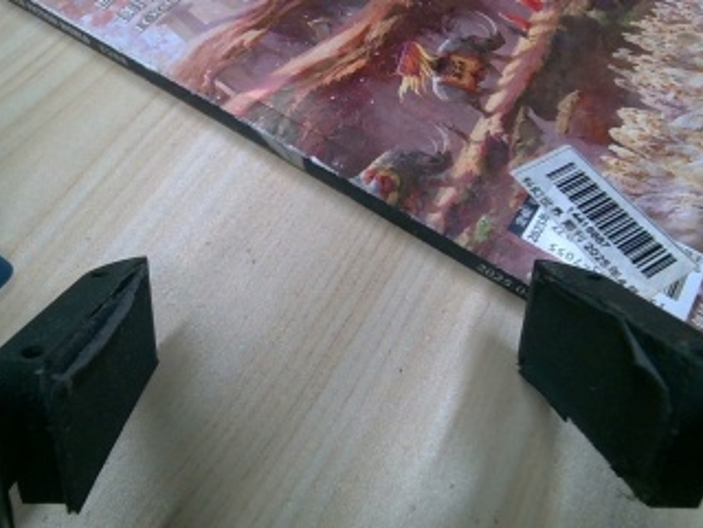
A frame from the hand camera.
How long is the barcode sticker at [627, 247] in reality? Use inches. 1.8 in
